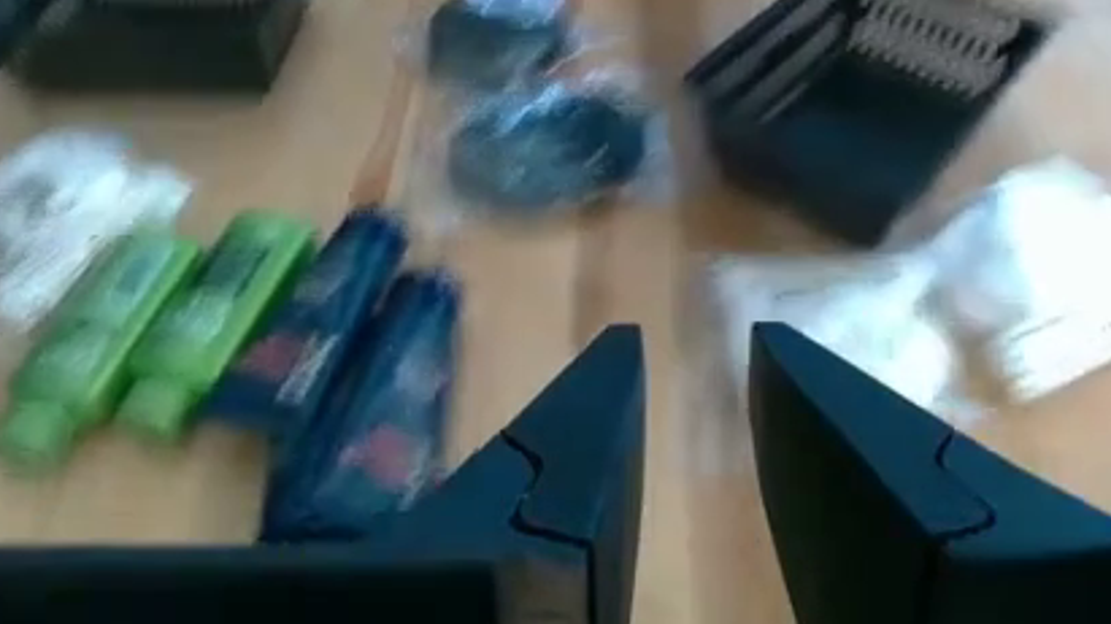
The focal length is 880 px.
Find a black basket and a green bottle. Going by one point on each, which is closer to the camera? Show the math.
Black basket: pixel (844, 93), depth ≈ 44.9 cm
Green bottle: pixel (71, 379), depth ≈ 30.4 cm
Comparison: 30.4 < 44.9
Closer: green bottle
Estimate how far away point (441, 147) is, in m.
0.421
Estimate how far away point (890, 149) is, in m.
0.416
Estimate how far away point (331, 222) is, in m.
0.387
